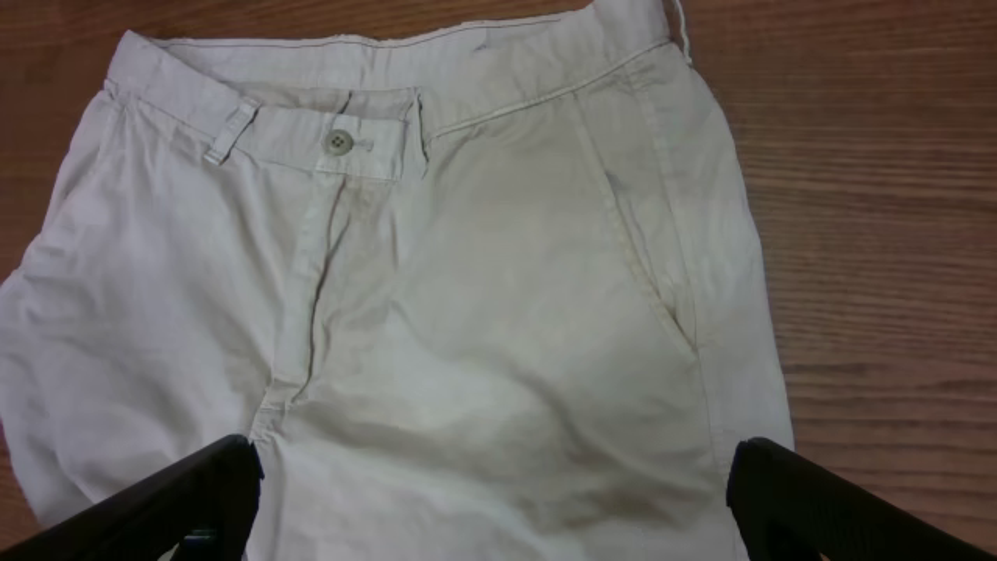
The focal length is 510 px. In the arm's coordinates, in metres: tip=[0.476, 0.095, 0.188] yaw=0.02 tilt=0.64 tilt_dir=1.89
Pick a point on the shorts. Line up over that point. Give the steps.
Shorts: at (393, 257)
Going straight down, the gripper lands at: (568, 402)
Gap right in the image ~ -0.108 m
Gap up in the image ~ 0.087 m
Image right, in the arm's axes = (cos(yaw), sin(yaw)) = (cos(0.02), sin(0.02)) = (1.000, 0.020)
Image up, in the arm's axes = (-sin(yaw), cos(yaw)) = (-0.020, 1.000)
Move = gap right * image right + gap up * image up = -0.108 * (1.000, 0.020) + 0.087 * (-0.020, 1.000) = (-0.110, 0.085) m
Target = tip + move = (0.476, 0.095) + (-0.110, 0.085) = (0.366, 0.180) m
Distance to move = sqrt((-0.110)**2 + 0.085**2) = 0.139 m
Already lined up (within 0.02 m)? 0.139 >= 0.02, so no
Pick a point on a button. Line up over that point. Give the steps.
Button: at (340, 141)
Going straight down, the gripper lands at: (568, 402)
Gap right in the image ~ -0.151 m
Gap up in the image ~ 0.170 m
Image right, in the arm's axes = (cos(yaw), sin(yaw)) = (cos(0.02), sin(0.02)) = (1.000, 0.020)
Image up, in the arm's axes = (-sin(yaw), cos(yaw)) = (-0.020, 1.000)
Move = gap right * image right + gap up * image up = -0.151 * (1.000, 0.020) + 0.170 * (-0.020, 1.000) = (-0.154, 0.167) m
Target = tip + move = (0.476, 0.095) + (-0.154, 0.167) = (0.322, 0.262) m
Distance to move = sqrt((-0.154)**2 + 0.167**2) = 0.227 m
Already lined up (within 0.02 m)? 0.227 >= 0.02, so no
